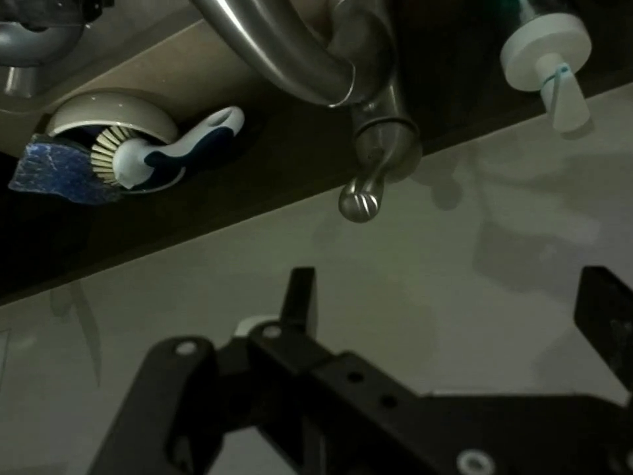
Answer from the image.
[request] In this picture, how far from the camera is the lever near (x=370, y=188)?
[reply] Around 26.9 cm.
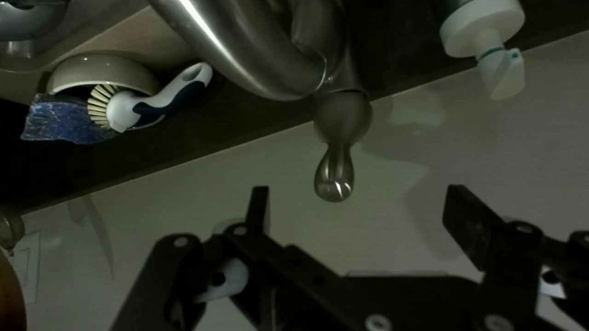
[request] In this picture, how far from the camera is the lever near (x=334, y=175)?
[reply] Around 20.9 cm.
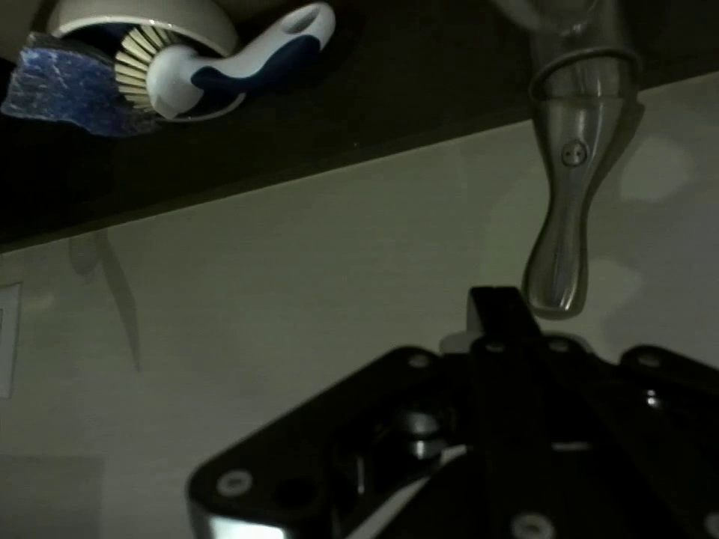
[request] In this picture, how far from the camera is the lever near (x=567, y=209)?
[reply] Around 22.9 cm.
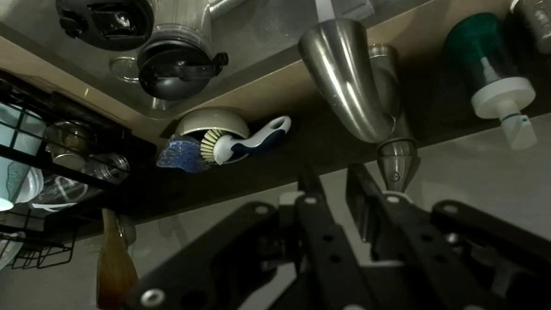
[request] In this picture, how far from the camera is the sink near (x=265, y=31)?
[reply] Around 53.2 cm.
